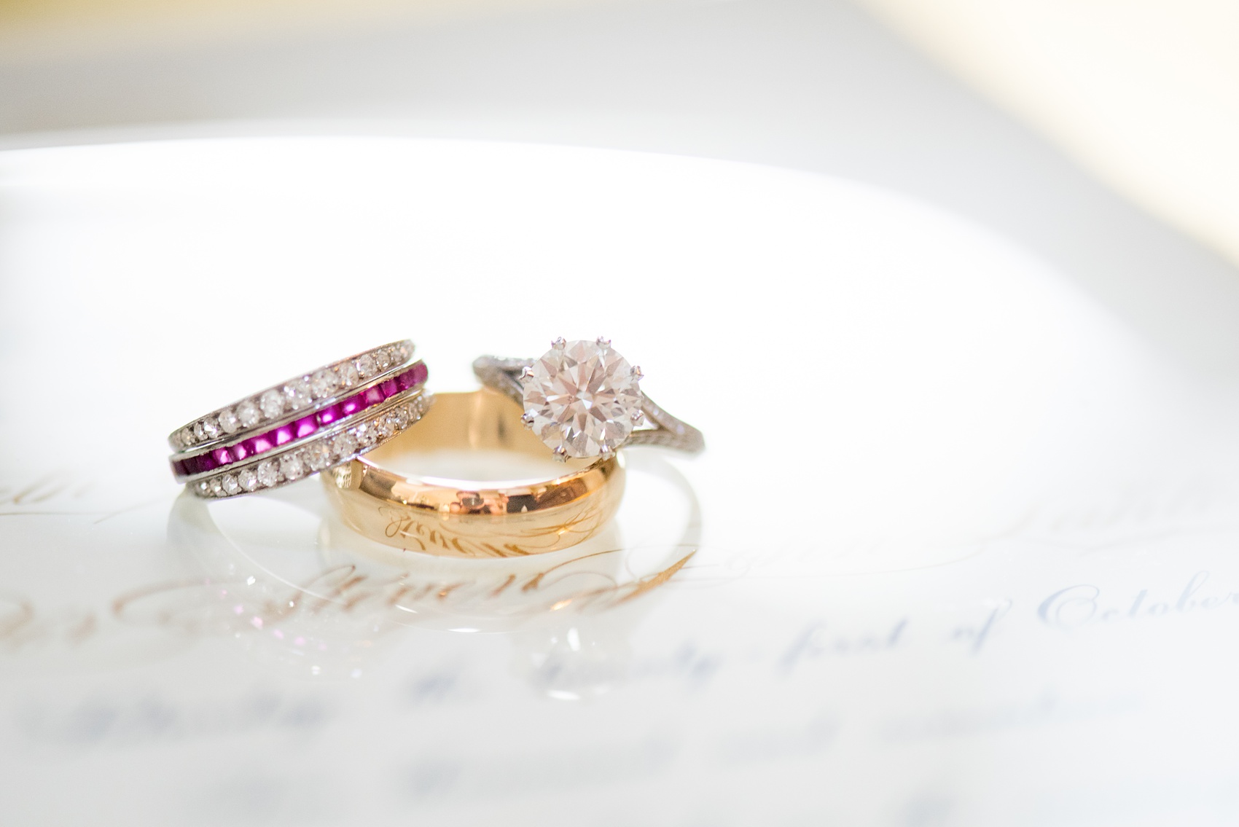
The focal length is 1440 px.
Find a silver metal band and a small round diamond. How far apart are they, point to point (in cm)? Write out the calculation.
Silver metal band: pixel (640, 436), depth ≈ 10.5 cm
Small round diamond: pixel (582, 398), depth ≈ 9.9 cm
Gap across the image ≈ 0.5 cm
Depth gap = 10.5 - 9.9 = 0.6 cm
Distance = sqrt(gap across the image^2 + depth gap^2) = sqrt(0.5^2 + 0.6^2) = 0.8 cm
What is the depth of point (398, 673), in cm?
8.2
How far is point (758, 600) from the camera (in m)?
0.090
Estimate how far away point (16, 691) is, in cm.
8.0
